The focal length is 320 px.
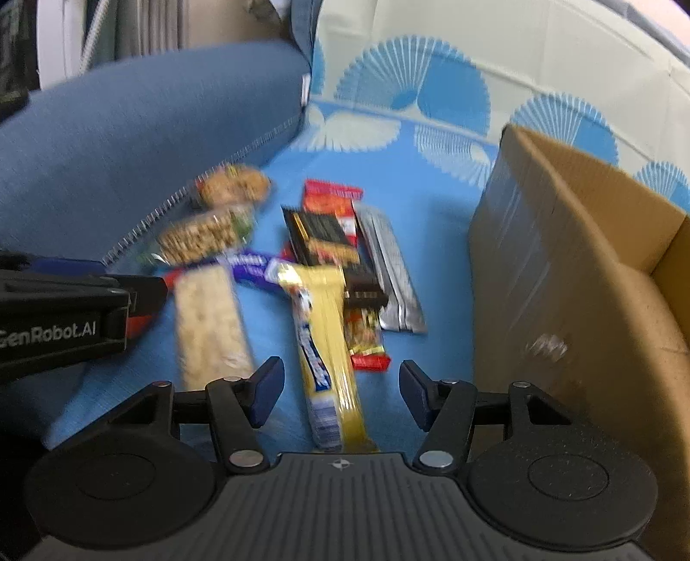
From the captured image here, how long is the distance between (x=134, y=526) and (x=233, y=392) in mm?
57

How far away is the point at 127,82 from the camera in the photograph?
0.178 m

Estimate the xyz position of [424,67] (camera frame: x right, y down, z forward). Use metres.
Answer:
(0.137, -0.379, 0.446)

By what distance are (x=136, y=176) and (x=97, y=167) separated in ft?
0.134

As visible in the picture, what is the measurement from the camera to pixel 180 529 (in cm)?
3.5

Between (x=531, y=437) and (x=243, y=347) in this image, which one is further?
(x=243, y=347)

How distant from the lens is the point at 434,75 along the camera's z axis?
450mm

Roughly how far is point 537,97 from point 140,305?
2.063 feet

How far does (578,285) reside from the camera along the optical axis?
0.334 ft

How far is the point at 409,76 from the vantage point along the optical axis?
1.511 feet

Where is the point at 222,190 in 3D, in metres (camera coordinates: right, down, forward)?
(-0.112, -0.092, 0.274)

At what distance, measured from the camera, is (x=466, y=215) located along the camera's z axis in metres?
0.354

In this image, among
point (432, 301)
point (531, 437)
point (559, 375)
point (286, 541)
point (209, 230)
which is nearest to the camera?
point (286, 541)

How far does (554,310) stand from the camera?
0.119 m

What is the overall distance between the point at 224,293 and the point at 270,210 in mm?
149

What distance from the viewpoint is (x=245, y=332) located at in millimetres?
176

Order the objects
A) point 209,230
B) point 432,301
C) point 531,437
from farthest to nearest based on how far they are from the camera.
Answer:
point 432,301 → point 209,230 → point 531,437

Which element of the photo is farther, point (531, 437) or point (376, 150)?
point (376, 150)

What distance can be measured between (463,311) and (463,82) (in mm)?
437

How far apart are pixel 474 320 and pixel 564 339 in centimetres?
13.2

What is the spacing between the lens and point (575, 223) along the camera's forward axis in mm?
110

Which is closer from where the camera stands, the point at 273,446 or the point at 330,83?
the point at 273,446

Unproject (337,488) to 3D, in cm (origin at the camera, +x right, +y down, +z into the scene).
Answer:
(-0.1, 3.5, 4.9)
